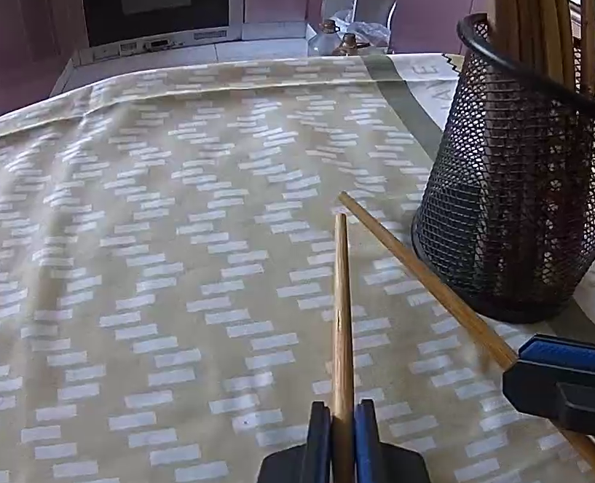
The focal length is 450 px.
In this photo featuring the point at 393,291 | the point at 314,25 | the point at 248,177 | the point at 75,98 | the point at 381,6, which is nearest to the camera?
the point at 393,291

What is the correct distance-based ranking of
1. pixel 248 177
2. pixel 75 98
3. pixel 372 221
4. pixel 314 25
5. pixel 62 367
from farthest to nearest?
pixel 314 25 → pixel 75 98 → pixel 248 177 → pixel 372 221 → pixel 62 367

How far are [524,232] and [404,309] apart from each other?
0.178 feet

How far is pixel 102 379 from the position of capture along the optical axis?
0.458 ft

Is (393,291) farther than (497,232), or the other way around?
(393,291)

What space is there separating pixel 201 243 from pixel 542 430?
15.2 cm

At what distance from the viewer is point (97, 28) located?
1.993 metres

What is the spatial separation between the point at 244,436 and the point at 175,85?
22.7 centimetres

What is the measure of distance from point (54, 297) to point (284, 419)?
0.344 ft

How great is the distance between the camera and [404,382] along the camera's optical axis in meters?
0.144

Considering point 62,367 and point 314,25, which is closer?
point 62,367

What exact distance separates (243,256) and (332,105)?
0.449 ft

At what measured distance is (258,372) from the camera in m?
0.145

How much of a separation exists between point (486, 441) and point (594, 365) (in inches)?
1.81

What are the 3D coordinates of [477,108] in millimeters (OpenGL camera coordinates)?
(57, 45, -133)

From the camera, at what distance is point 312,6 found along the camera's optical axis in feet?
7.123

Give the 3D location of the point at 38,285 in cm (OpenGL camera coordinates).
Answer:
(-10.9, -1.5, -16.5)

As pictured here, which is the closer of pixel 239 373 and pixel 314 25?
pixel 239 373

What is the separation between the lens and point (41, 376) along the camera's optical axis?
13.7cm

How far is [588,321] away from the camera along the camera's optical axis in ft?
0.536

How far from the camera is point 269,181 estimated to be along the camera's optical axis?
0.711ft

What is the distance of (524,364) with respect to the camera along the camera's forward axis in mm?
116

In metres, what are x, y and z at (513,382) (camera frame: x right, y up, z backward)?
(0.066, -0.042, -0.121)
